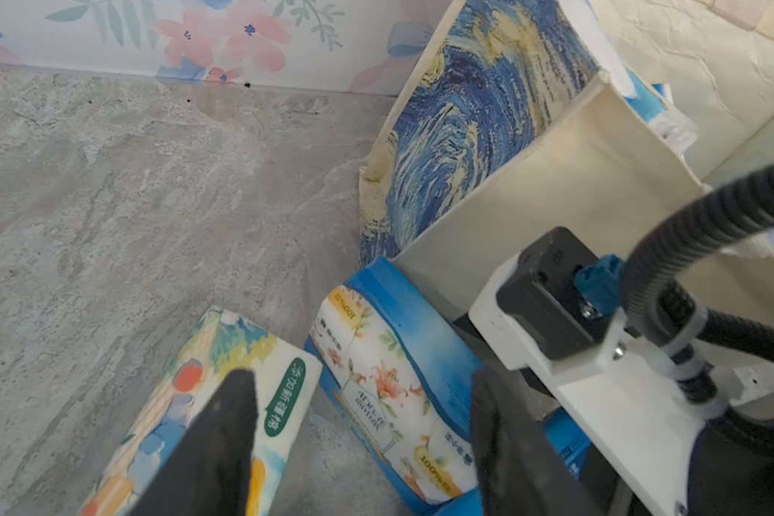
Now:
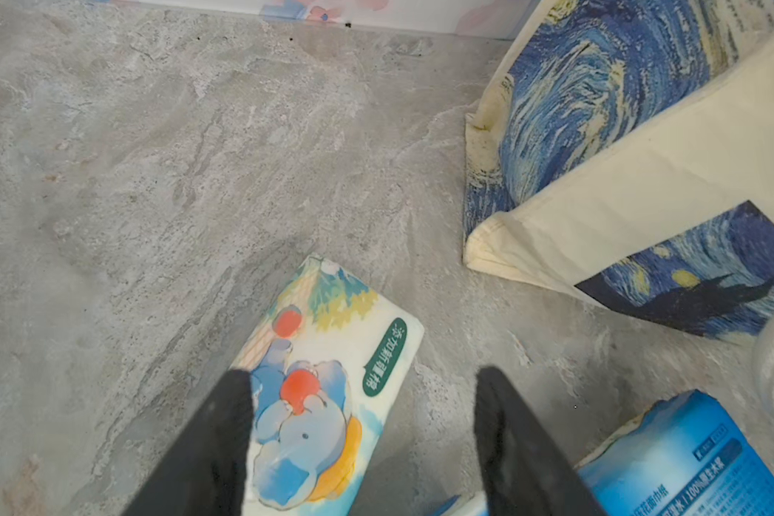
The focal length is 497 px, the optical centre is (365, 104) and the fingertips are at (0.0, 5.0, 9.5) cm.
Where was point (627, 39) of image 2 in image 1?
[478, 103]
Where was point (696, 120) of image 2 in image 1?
[527, 172]
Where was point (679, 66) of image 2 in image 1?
[515, 128]
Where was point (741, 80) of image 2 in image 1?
[553, 141]
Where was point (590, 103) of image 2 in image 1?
[453, 158]
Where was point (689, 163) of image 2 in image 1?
[526, 208]
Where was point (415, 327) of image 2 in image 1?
[314, 365]
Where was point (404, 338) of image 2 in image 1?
[303, 377]
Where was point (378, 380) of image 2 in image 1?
[280, 419]
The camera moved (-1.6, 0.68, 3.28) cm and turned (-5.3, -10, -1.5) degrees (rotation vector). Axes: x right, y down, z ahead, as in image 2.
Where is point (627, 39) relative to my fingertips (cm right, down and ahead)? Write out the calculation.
Same point in image 1: (478, 103)
Lens distortion: small
With the camera's turn undone = (478, 103) rotated by (5.3, 10, 1.5) degrees = (575, 60)
Disparity in x = 575 − 627 = -52 px
Pixels from centre = 575 − 365 = 210 px
Depth = (focal length × move right − pixels from centre × move ahead) / disparity = (497 × (-1.6) − 210 × 3.28) / (-52) = (-795.2 − 688.8) / (-52) = -1484 / (-52) = 28.5 cm
Right of the camera ≈ 15.0 cm
Down from the camera ≈ -3.5 cm
From the fingertips = (right, down, depth) − fingertips = (15.0, -3.5, 28.5) − (0.0, 5.0, 9.5) = (15.0, -8.5, 19.0) cm
Would closing now pinch that exact spot? no
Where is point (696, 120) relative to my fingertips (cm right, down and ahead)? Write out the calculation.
Same point in image 1: (527, 172)
Lens distortion: small
With the camera's turn undone = (527, 172) rotated by (5.3, 10, 1.5) degrees = (626, 135)
Disparity in x = 626 − 696 = -70 px
Pixels from centre = 626 − 365 = 261 px
Depth = (focal length × move right − pixels from centre × move ahead) / disparity = (497 × (-1.6) − 261 × 3.28) / (-70) = (-795.2 − 856.08) / (-70) = -1651.28 / (-70) = 23.6 cm
Right of the camera = (x − centre x) × depth / focal length = (696 − 365) × 23.6 / 497 = 15.7 cm
Down from the camera = (y − centre y) × depth / focal length = (120 − 104) × 23.6 / 497 = 0.8 cm
From the fingertips = (right, down, depth) − fingertips = (15.7, 0.8, 23.6) − (0.0, 5.0, 9.5) = (15.7, -4.2, 14.1) cm
Would closing now pinch that exact spot? no
